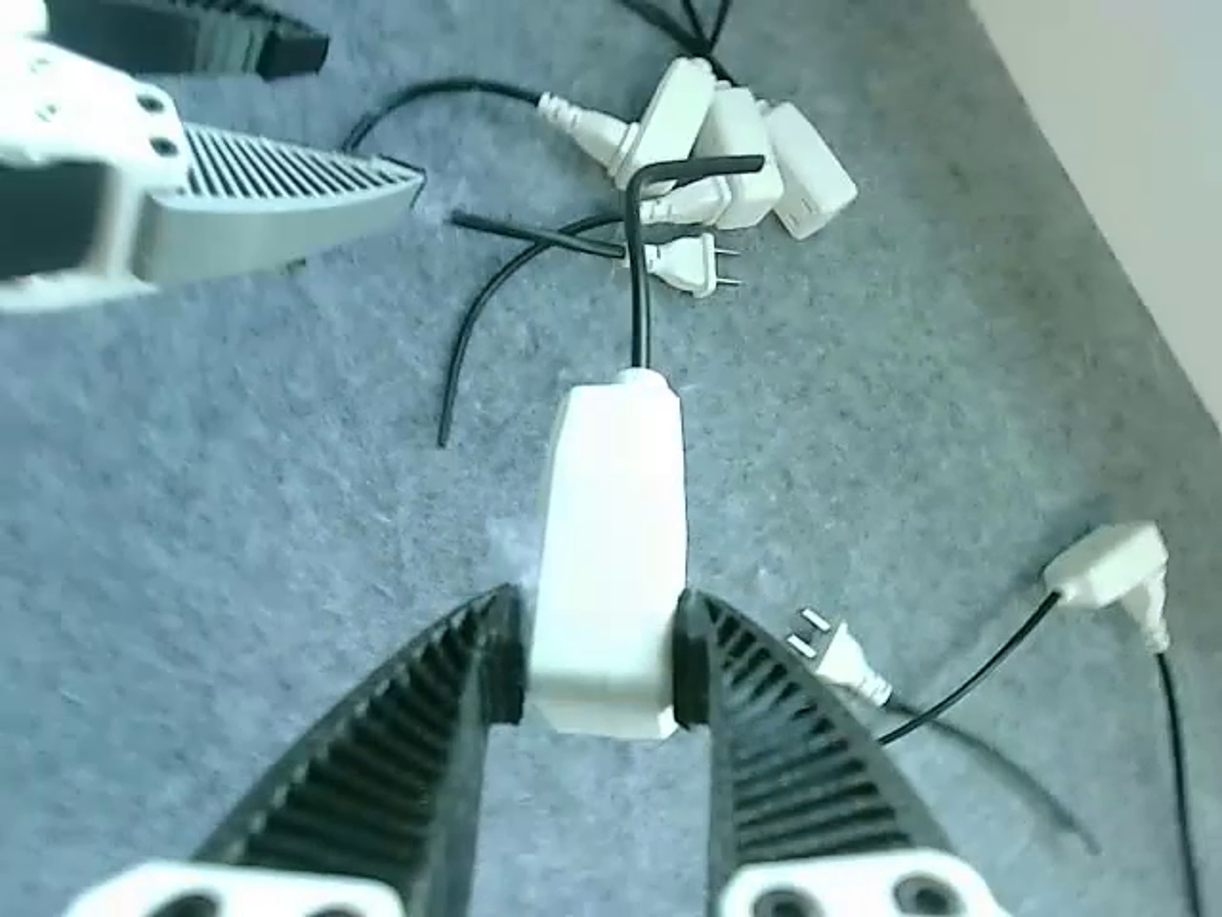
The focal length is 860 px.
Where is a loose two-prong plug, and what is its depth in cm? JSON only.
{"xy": [688, 268], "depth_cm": 33.7}
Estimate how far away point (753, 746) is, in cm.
9.7
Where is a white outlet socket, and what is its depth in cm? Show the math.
Location: (611, 545)
Edge pixels: (541, 554), (686, 554)
Apparent size = 686 - 541 = 145 px
Physical size: about 2.3 cm
Depth = focal length * physical size / apparent size = 860 * 2.3 / 145 = 13.6 cm
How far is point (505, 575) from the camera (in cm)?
30.2
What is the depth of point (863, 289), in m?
0.39
